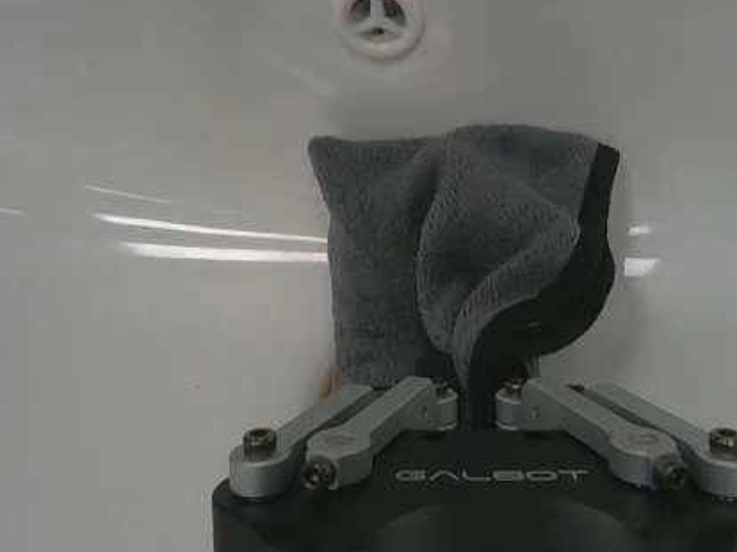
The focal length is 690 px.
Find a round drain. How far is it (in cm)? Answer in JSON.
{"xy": [380, 22], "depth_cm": 21.0}
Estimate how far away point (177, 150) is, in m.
0.25
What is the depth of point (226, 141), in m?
0.24
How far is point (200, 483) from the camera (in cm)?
24.0
